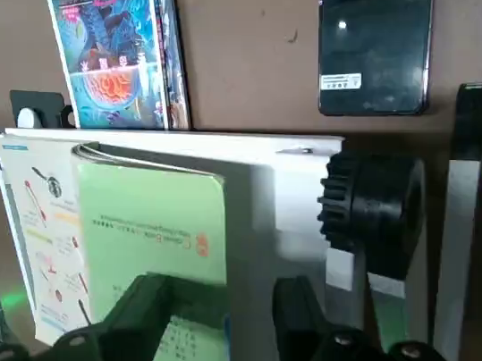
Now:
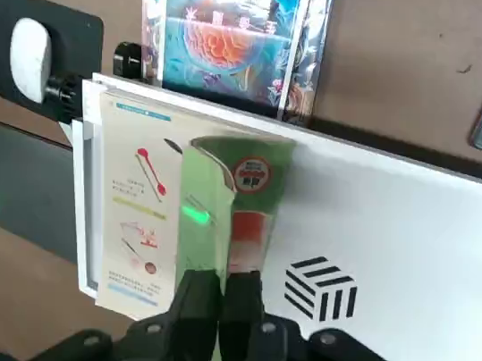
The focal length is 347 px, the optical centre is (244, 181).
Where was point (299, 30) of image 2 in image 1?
[159, 53]
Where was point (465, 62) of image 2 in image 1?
[291, 31]
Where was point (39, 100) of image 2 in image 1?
hidden
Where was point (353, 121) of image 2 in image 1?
[225, 123]
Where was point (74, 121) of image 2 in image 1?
out of view
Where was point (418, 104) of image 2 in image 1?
[268, 87]
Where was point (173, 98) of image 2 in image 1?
[38, 132]
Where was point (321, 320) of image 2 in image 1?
hidden
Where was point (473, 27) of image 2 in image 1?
out of view
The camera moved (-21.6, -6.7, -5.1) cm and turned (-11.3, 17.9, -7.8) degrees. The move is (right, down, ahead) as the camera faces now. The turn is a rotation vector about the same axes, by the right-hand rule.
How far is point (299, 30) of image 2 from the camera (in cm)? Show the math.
Same point in image 1: (159, 53)
Lens distortion: small
With the camera's turn undone = (159, 53) rotated by (11.3, -17.9, 7.8) degrees = (42, -81)
Disparity in x = 42 - 299 = -257 px
Pixels from centre = 42 - 244 = -202 px
Depth = (focal length · move right - pixels from centre · move ahead) / disparity = (347 · (-21.6) - (-202) · (-5.1)) / (-257) = (-7495.2 - 1030.2) / (-257) = -8525.4 / (-257) = 33.2 cm
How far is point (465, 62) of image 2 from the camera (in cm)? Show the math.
Same point in image 1: (291, 31)
Lens distortion: small
With the camera's turn undone = (291, 31) rotated by (11.3, -17.9, 7.8) degrees = (208, -57)
Disparity in x = 208 - 465 = -257 px
Pixels from centre = 208 - 244 = -36 px
Depth = (focal length · move right - pixels from centre · move ahead) / disparity = (347 · (-21.6) - (-36) · (-5.1)) / (-257) = (-7495.2 - 183.6) / (-257) = -7678.8 / (-257) = 29.9 cm
